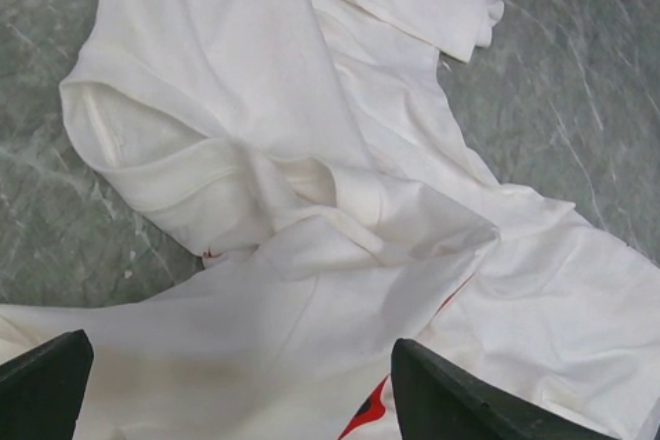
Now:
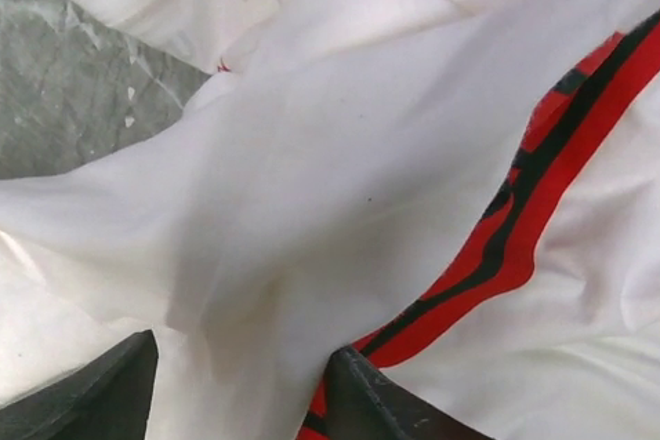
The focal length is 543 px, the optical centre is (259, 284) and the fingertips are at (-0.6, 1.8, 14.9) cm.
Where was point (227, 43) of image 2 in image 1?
[209, 238]
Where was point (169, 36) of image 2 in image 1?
[177, 226]
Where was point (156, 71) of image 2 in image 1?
[154, 244]
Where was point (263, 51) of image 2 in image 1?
[264, 255]
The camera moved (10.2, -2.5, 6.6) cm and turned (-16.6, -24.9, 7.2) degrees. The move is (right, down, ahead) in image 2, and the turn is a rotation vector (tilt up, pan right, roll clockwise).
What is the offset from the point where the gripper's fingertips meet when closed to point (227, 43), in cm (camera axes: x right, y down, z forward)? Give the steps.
Same point in image 1: (209, 238)
Lens distortion: small
Corrected for the turn = (209, 238) rotated by (16.6, 24.9, -7.2) degrees = (442, 52)
Disparity in x = 442 − 227 = 215 px
Pixels from centre = 442 − 259 = 183 px
Depth = (focal length × move right − pixels from centre × move ahead) ÷ disparity = (543 × 10.2 − 183 × 6.6) ÷ 215 = (5538.6 − 1207.8) ÷ 215 = 4330.8 ÷ 215 = 20.1 cm
Right of the camera = (x − centre x) × depth ÷ focal length = (227 − 259) × 20.1 ÷ 543 = -1.2 cm
Down from the camera = (y − centre y) × depth ÷ focal length = (43 − 284) × 20.1 ÷ 543 = -8.9 cm
From the fingertips = (right, down, depth) − fingertips = (-1.2, -8.9, 20.1) − (-0.6, 1.8, 14.9) = (-0.6, -10.7, 5.2) cm
Between the fingers? no
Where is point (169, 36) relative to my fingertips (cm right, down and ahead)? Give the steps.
Same point in image 1: (177, 226)
Lens distortion: small
Corrected for the turn = (177, 226) rotated by (16.6, 24.9, -7.2) degrees = (403, 47)
Disparity in x = 403 − 169 = 234 px
Pixels from centre = 403 − 259 = 144 px
Depth = (focal length × move right − pixels from centre × move ahead) ÷ disparity = (543 × 10.2 − 144 × 6.6) ÷ 234 = (5538.6 − 950.4) ÷ 234 = 4588.2 ÷ 234 = 19.6 cm
Right of the camera ≈ -3.3 cm
Down from the camera ≈ -9.1 cm
From the fingertips = (right, down, depth) − fingertips = (-3.3, -9.1, 19.6) − (-0.6, 1.8, 14.9) = (-2.7, -10.9, 4.7) cm
Between the fingers? no
